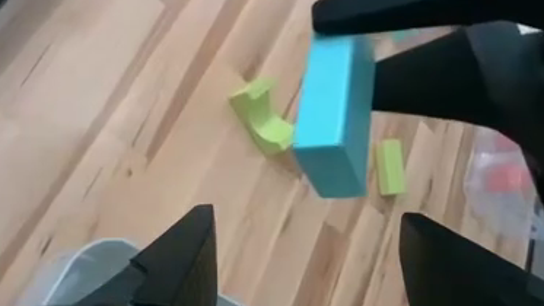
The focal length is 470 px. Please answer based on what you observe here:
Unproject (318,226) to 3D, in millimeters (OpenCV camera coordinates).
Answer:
(46, 72, 462)

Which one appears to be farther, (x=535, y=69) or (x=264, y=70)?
(x=264, y=70)

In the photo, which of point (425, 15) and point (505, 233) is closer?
point (425, 15)

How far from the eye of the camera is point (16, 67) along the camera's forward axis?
31.6 cm

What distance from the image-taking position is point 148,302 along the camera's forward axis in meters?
0.064

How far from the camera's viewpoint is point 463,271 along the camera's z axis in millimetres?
76

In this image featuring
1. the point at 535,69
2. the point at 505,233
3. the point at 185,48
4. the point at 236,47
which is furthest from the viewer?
the point at 505,233

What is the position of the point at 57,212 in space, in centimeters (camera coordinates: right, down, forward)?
(-14.3, 4.0, 32.1)

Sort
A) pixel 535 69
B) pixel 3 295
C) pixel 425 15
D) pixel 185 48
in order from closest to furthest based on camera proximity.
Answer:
pixel 425 15, pixel 535 69, pixel 3 295, pixel 185 48

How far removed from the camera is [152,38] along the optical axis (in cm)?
37.9

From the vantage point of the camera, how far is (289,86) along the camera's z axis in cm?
46.2

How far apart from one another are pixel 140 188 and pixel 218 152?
7.5 cm

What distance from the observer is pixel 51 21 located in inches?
13.13

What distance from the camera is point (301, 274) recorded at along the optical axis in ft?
1.448

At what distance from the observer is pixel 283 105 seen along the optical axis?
0.455 m

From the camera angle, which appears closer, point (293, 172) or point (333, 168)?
point (333, 168)

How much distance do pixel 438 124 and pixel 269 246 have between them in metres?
0.316

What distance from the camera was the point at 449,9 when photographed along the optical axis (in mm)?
130

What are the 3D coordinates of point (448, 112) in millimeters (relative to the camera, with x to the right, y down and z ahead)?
(62, -14, 165)

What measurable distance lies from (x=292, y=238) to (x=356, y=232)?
0.088m

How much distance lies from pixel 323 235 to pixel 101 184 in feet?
0.721

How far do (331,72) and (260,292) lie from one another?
311 mm

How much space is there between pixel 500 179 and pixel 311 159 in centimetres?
55.5
